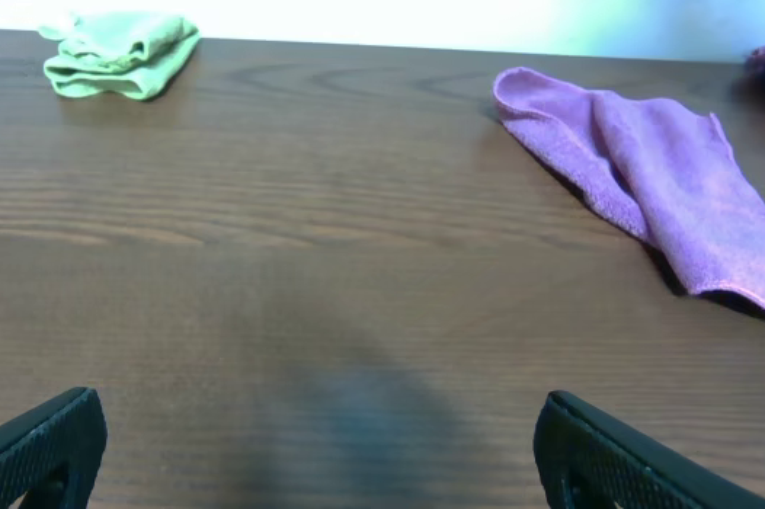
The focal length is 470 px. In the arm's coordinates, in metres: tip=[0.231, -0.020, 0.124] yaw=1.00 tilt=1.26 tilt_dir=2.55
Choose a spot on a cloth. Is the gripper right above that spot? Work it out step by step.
Cloth: pixel (124, 50)
Where the gripper would land: below the picture
Gap right in the picture: about -0.172 m
Gap up in the picture: about 0.388 m
Picture right, in the arm's axes = (cos(yaw), sin(yaw)) = (cos(1.00), sin(1.00)) = (0.540, 0.841)
Picture up, in the arm's axes = (-sin(yaw), cos(yaw)) = (-0.841, 0.540)
Move = gap right * picture right + gap up * picture up = -0.172 * (0.540, 0.841) + 0.388 * (-0.841, 0.540) = (-0.419, 0.065) m
New position = tip + move = (0.231, -0.020) + (-0.419, 0.065) = (-0.188, 0.045) m
Length of the move = sqrt((-0.419)^2 + 0.065^2) = 0.424 m
Lined up (within 0.02 m)? 0.424 >= 0.02, so no
